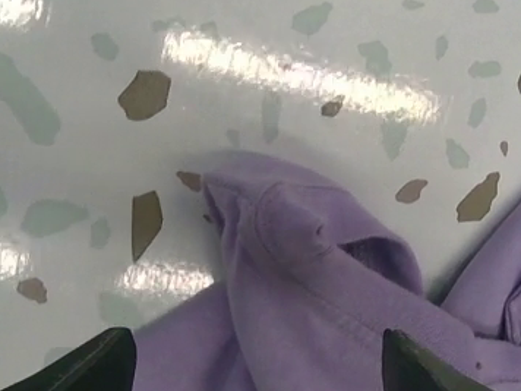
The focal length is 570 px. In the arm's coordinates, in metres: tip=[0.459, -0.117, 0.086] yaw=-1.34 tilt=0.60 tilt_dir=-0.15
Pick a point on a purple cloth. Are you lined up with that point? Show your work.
Purple cloth: pixel (294, 375)
Spot straight below the gripper: (227, 283)
Gap right in the image ≈ 0.021 m
Gap up in the image ≈ -0.033 m
Image right, in the arm's axes = (cos(yaw), sin(yaw)) = (cos(-1.34), sin(-1.34)) = (0.229, -0.973)
Image up, in the arm's axes = (-sin(yaw), cos(yaw)) = (0.973, 0.229)
Move = gap right × image right + gap up × image up = 0.021 × (0.229, -0.973) + (-0.033) × (0.973, 0.229) = (-0.027, -0.028) m
New position = tip + move = (0.459, -0.117) + (-0.027, -0.028) = (0.432, -0.145) m
Length of the move = √((-0.027)² + (-0.028)²) = 0.039 m
Lined up (within 0.02 m)? 0.039 ≥ 0.02, so no
